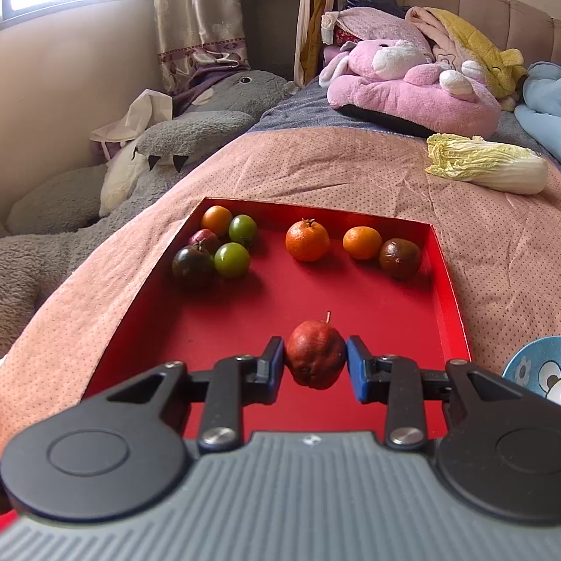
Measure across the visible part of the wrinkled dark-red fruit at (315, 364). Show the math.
Physical size ~ 3.1 cm
Edge pixels: (315, 320), (315, 389)
Apparent size = 389 - 320 = 69 px
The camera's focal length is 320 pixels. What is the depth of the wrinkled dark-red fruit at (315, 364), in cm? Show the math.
Distance from the camera = focal length * physical size / apparent size = 320 * 3.1 / 69 = 14.4 cm
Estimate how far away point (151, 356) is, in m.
0.207
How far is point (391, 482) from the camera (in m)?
0.047
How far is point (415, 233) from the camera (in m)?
0.315
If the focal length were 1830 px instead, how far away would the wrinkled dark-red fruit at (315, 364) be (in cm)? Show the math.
Distance from the camera = focal length * physical size / apparent size = 1830 * 3.1 / 69 = 82.2 cm
